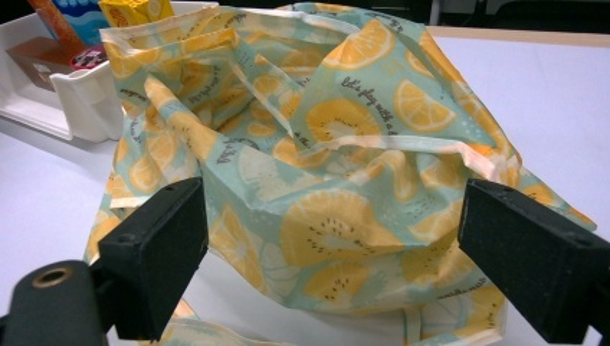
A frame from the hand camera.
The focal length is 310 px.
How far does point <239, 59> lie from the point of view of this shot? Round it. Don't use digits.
twenty-six centimetres

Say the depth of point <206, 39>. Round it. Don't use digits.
twenty-five centimetres

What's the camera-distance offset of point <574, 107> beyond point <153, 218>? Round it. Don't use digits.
twenty-one centimetres

